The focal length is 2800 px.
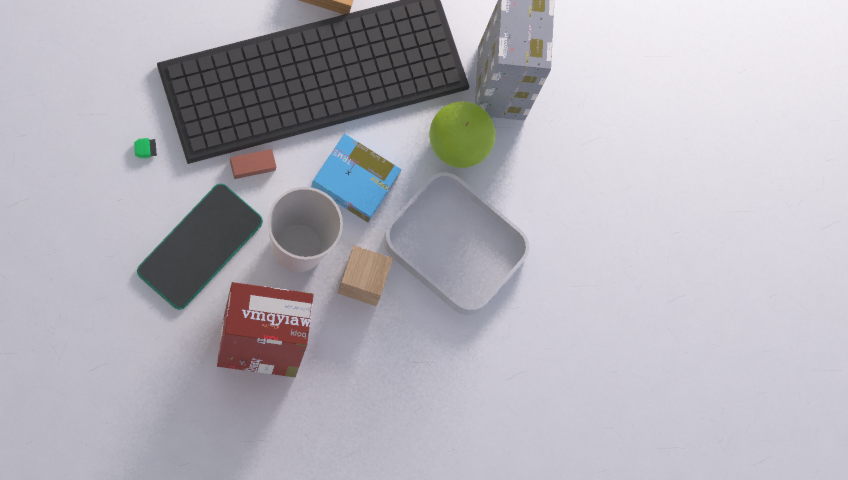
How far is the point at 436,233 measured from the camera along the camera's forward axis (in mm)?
3366

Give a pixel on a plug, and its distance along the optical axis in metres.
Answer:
[145,148], 3.340 metres

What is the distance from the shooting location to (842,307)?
3409mm

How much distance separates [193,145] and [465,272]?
359mm

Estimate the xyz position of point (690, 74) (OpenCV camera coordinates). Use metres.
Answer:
(0.331, -0.205, 3.467)

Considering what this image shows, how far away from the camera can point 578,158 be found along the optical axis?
11.215 feet

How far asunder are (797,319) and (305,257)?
24.37 inches

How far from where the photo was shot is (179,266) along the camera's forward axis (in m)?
3.309

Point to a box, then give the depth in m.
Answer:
(356,177), 3.348 m

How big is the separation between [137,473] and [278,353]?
22.3cm

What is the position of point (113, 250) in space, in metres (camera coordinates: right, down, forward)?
(-0.368, 0.012, 3.312)

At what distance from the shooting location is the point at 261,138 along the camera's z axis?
3.359 m

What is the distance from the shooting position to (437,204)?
11.076ft

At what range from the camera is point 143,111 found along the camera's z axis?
3.364 m

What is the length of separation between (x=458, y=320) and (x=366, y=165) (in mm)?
216

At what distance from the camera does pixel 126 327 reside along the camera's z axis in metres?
3.289
